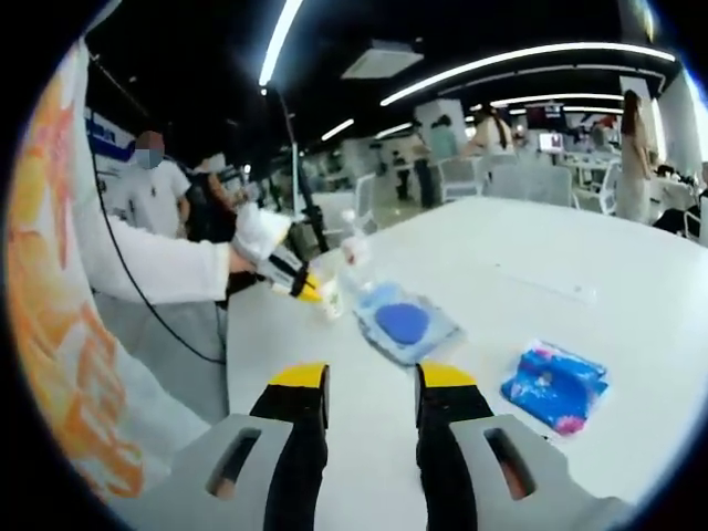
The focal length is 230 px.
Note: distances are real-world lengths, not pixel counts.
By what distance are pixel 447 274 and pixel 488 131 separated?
7.763 ft

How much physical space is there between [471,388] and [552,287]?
413mm

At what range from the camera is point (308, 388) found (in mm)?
81

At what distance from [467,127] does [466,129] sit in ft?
0.192

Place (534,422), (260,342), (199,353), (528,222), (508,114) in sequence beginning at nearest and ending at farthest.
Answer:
(534,422)
(199,353)
(260,342)
(528,222)
(508,114)

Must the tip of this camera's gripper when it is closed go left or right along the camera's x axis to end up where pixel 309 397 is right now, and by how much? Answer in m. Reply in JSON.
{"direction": "left", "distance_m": 0.033}

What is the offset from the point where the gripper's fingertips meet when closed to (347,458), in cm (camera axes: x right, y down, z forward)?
(-3.2, 16.7, 6.1)

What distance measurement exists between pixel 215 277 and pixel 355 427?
0.298 m

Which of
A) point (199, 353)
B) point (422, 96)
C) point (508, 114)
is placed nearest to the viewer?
point (199, 353)

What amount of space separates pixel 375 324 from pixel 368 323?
13 millimetres

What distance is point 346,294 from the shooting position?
52.7 centimetres

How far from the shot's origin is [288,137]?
0.763m

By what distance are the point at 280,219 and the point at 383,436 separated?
32.1 centimetres

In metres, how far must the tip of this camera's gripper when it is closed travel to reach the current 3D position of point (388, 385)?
0.190

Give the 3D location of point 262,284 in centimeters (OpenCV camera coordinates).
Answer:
(-33.5, 8.4, 69.8)

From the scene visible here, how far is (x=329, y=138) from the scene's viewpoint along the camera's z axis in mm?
4527

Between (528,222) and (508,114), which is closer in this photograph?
(528,222)

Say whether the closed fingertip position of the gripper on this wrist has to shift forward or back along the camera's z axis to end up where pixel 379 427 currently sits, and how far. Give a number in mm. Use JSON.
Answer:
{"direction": "forward", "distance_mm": 94}

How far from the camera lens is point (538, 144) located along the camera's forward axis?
2356mm

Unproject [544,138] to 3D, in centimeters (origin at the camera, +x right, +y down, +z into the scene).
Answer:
(245.6, -165.7, 221.0)

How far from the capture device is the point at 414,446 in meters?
0.189

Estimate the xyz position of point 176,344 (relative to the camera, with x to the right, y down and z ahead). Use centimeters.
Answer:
(-34.3, 15.5, 29.6)

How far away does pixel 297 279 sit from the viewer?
0.381 metres

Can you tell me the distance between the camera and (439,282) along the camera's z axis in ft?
1.569

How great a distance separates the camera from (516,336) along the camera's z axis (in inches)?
11.15

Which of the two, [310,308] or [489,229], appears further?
[489,229]

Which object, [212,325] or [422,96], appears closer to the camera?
[212,325]
